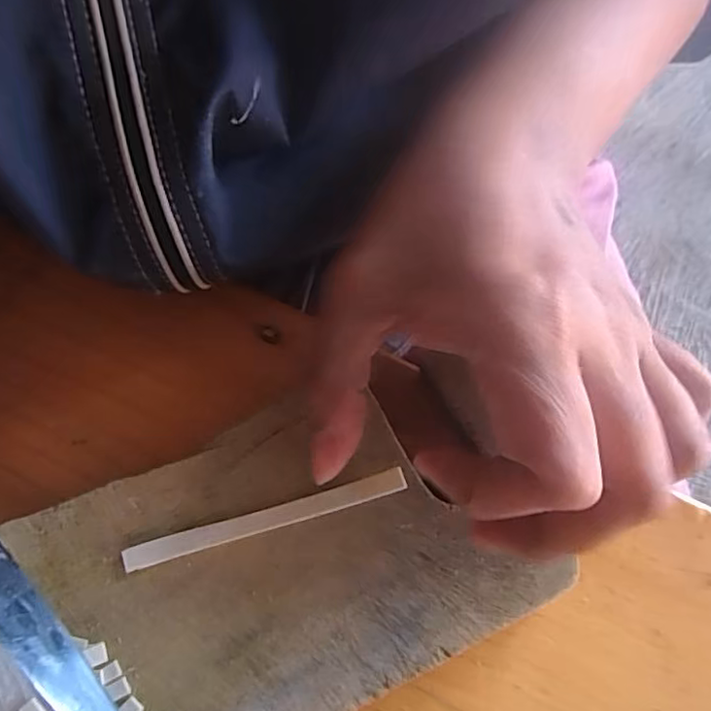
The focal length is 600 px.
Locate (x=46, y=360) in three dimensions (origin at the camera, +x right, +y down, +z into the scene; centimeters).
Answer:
(-11.6, 0.3, 21.7)

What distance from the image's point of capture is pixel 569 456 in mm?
137

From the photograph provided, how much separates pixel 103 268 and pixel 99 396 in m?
0.052

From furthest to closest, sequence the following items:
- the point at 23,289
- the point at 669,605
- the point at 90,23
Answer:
the point at 23,289, the point at 669,605, the point at 90,23

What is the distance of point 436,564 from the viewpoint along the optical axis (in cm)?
18.9

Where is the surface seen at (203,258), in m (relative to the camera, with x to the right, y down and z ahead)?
(-0.048, -0.028, 0.190)

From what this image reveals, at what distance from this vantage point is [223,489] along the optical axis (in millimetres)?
193

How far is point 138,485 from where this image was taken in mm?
192

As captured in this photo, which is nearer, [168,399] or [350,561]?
[350,561]

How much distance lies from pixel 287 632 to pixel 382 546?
0.133ft

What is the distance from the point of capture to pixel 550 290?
15.2cm

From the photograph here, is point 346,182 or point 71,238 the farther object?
point 346,182

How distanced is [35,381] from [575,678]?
216 mm

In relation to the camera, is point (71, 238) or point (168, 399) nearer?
point (71, 238)

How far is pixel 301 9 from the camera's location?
0.188 meters

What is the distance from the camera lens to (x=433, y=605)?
0.605ft

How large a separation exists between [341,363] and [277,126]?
0.076 metres

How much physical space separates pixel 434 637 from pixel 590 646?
2.25 inches

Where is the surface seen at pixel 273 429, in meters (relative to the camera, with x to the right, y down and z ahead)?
(-0.029, 0.027, 0.201)

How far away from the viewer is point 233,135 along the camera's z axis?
0.610 ft

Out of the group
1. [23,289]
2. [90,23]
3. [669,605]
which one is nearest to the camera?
[90,23]

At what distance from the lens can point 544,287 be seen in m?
0.153
